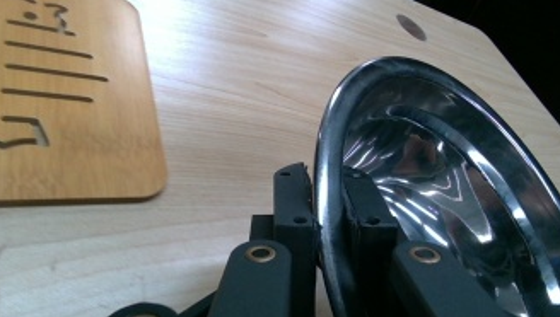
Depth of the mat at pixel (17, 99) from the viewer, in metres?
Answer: Approx. 0.159 m
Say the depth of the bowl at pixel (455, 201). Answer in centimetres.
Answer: Approx. 18.5 cm
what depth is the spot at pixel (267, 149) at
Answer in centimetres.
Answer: Approx. 21.8 cm
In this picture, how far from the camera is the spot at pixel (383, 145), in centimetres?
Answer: Approx. 17.8 cm
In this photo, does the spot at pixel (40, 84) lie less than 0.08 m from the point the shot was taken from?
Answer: No
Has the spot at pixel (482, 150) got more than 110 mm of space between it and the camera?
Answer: Yes
